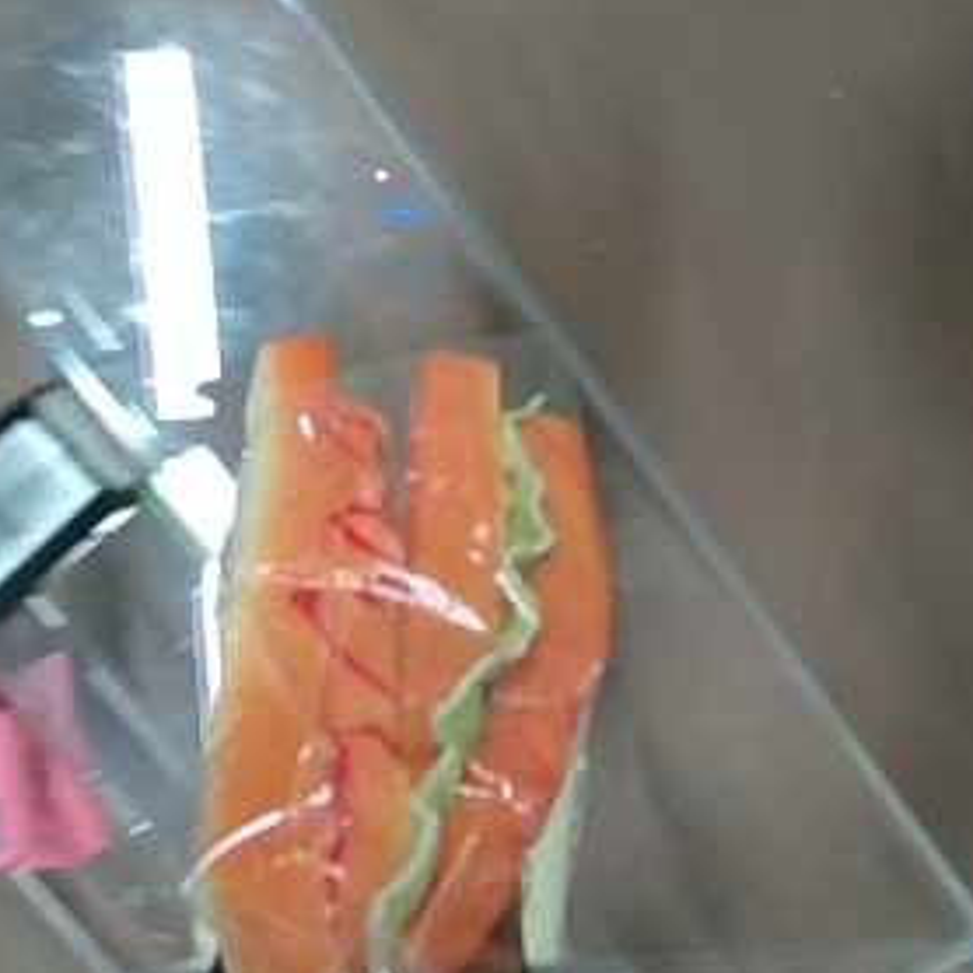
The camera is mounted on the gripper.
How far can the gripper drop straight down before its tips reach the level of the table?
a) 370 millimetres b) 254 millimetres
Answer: b
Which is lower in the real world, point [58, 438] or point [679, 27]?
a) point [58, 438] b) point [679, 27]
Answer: b
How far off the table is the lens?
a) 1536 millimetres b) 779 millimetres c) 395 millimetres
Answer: c
